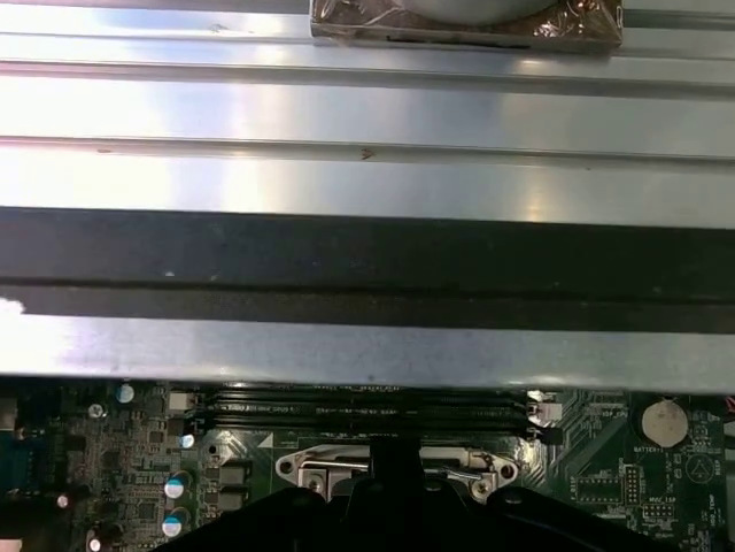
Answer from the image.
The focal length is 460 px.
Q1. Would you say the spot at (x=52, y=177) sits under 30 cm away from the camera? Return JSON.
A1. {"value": true}

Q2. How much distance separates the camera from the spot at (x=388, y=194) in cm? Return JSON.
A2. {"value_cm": 23.5}

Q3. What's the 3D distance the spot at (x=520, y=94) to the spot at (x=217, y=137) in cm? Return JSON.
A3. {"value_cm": 15.9}

